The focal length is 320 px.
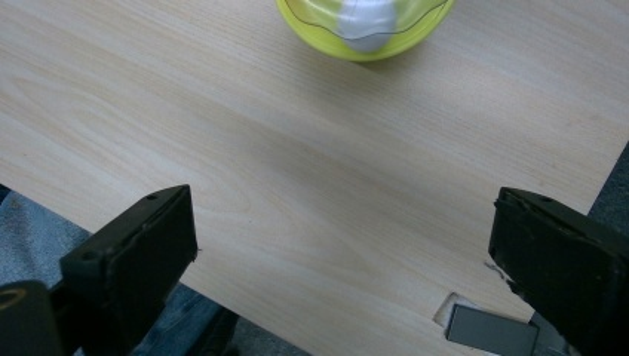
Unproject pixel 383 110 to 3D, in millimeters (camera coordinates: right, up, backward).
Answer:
(39, 37, -180)

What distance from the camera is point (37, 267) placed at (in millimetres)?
223

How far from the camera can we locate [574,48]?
0.168 metres

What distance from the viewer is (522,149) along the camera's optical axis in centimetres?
17.2

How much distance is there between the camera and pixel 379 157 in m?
0.180

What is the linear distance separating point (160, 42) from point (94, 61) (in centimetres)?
4.6

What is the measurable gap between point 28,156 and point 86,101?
0.054 meters

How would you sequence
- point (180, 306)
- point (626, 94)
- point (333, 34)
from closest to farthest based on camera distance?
point (333, 34), point (626, 94), point (180, 306)

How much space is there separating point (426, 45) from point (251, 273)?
16.3cm

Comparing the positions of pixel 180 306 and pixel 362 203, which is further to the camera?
pixel 180 306

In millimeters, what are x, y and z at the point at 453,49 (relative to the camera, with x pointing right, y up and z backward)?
(76, 70, -175)

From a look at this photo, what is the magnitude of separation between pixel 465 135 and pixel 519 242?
10.7 cm

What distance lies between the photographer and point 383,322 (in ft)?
0.600

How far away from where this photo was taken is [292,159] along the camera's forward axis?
18.6cm

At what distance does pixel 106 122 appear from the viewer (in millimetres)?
199

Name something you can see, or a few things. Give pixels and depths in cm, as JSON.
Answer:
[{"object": "yellow toy", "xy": [364, 25], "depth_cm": 13.2}]

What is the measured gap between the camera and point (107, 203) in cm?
20.0

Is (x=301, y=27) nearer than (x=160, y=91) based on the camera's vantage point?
Yes
